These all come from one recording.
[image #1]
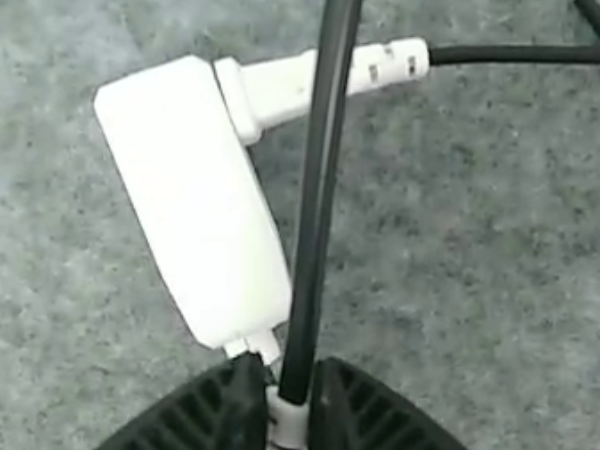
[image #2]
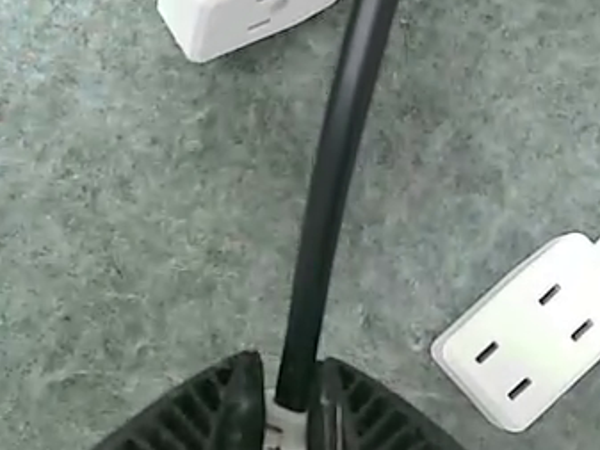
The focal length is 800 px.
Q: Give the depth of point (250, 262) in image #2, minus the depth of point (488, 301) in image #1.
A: 2.2 inches.
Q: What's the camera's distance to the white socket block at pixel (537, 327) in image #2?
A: 7.8 inches.
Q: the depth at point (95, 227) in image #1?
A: 6.7 inches.
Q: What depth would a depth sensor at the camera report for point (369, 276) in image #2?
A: 8.7 inches.
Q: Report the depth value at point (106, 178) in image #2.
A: 8.9 inches.
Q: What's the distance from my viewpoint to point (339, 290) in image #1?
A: 6.6 inches.
